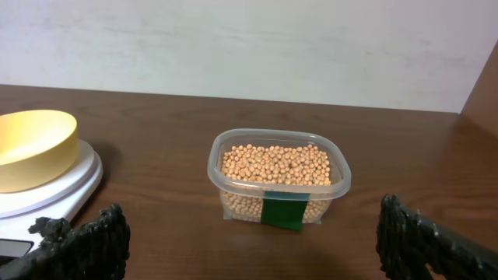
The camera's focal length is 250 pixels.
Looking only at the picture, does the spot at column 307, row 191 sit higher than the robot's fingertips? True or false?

True.

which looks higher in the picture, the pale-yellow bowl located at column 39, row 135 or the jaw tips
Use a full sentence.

In the picture, the pale-yellow bowl located at column 39, row 135 appears higher than the jaw tips.

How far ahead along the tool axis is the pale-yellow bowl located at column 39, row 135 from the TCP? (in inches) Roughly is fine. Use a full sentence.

The approach depth from the fingertips to the pale-yellow bowl located at column 39, row 135 is about 9 in.

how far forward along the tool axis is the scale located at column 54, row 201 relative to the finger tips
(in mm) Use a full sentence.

Ignoring sideways offset, the scale located at column 54, row 201 is ahead of the fingertips along the gripper's pointing direction by 149 mm.

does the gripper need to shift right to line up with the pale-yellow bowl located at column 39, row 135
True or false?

False.

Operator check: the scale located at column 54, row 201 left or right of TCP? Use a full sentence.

To center on the scale located at column 54, row 201, the arm must translate left.

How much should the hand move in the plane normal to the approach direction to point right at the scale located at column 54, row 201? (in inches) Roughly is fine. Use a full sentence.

To center the scale located at column 54, row 201 on the tool axis, the gripper moves 8 in to the left and 4 in down.

